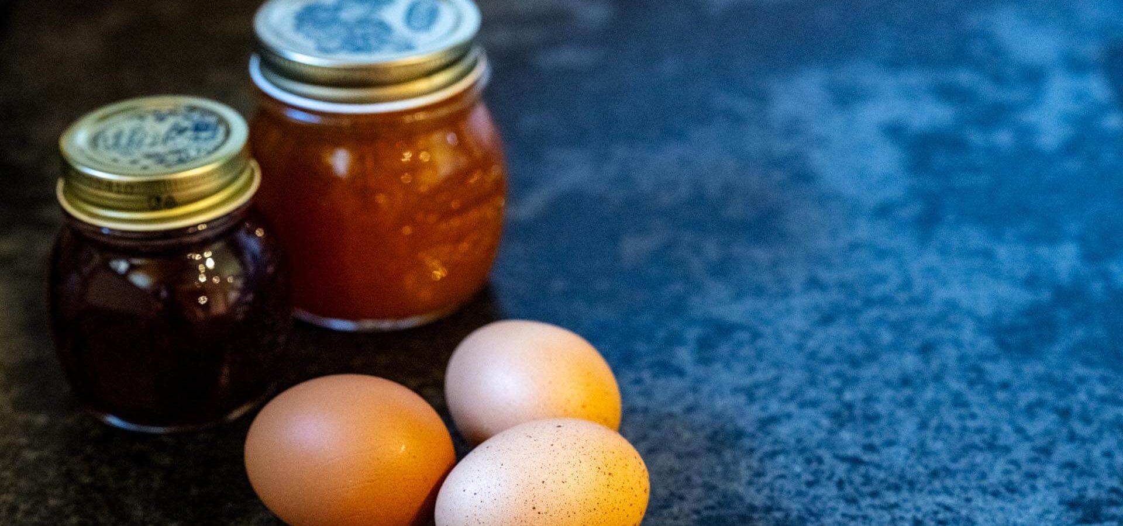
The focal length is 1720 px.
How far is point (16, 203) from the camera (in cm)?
65.6
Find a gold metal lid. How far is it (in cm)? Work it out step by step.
Location: (156, 163)
Opposite edges: (64, 172), (248, 156)
Size in pixels = sqrt((248 - 64)^2 + (172 - 156)^2) = 185 px
Real size: about 5.4 cm
Distance = focal length * real size / size in pixels = 1720 * 5.4 / 185 = 50.2 cm
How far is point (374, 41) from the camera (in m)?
0.548
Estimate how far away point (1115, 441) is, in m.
0.541
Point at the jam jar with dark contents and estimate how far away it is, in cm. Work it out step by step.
Location: (164, 268)
Opposite edges: (151, 100), (181, 429)
Size in pixels = sqrt((181 - 151)^2 + (429 - 100)^2) = 330 px
Real size: about 9.8 cm
Distance = focal length * real size / size in pixels = 1720 * 9.8 / 330 = 51.1 cm
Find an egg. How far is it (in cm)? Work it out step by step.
Location: (528, 378)
Opposite edges: (445, 380), (616, 380)
Size in pixels = 616 - 445 = 171 px
Real size: about 5.0 cm
Distance = focal length * real size / size in pixels = 1720 * 5.0 / 171 = 50.3 cm
